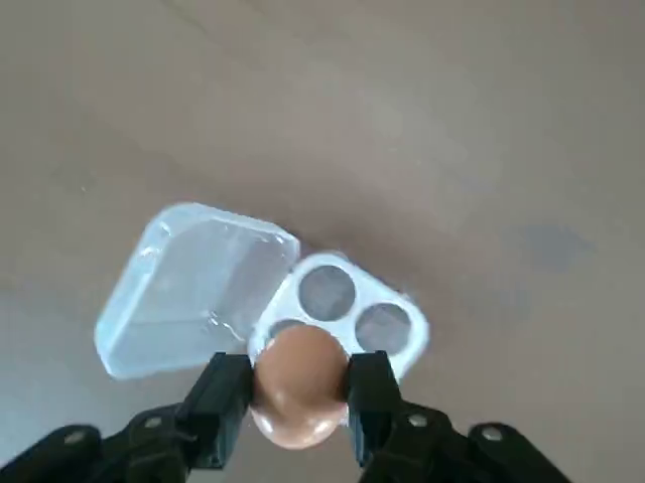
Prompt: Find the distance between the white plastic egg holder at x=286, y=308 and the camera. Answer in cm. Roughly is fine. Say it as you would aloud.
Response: twenty-seven centimetres

